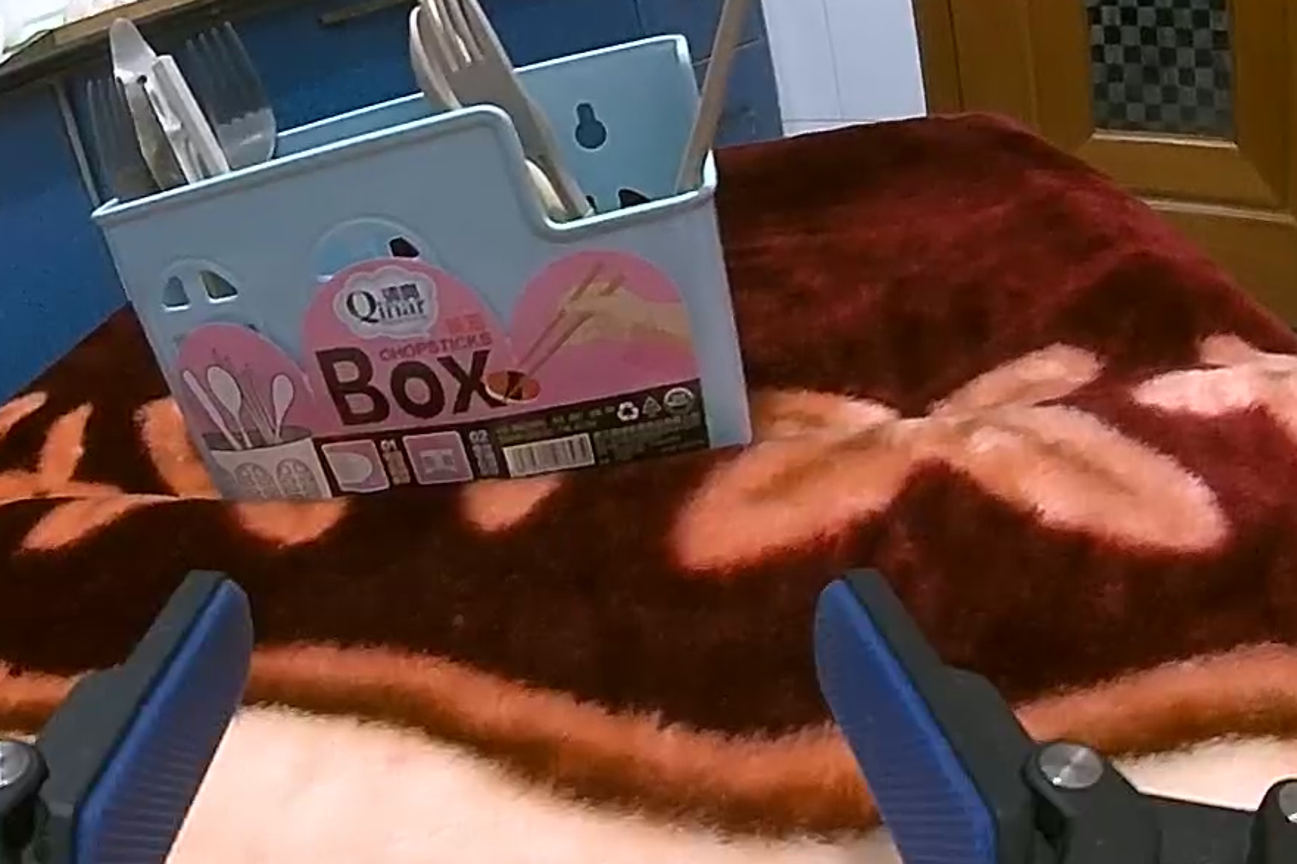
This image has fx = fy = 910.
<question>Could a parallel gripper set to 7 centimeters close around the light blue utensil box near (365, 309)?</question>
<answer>no</answer>
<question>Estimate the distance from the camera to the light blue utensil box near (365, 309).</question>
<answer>~25.3 centimeters</answer>
